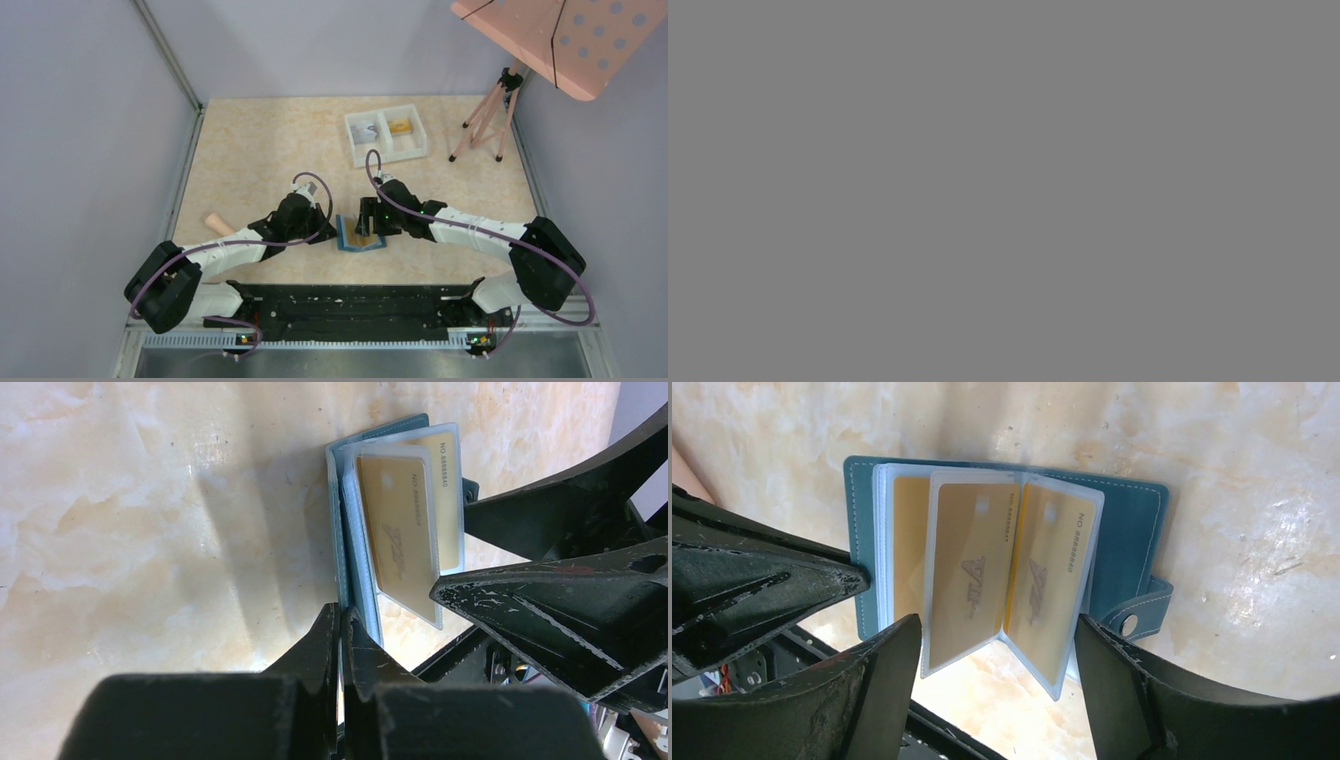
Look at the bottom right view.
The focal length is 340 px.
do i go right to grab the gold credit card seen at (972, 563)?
no

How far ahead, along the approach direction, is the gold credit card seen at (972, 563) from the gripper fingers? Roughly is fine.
0.02 metres

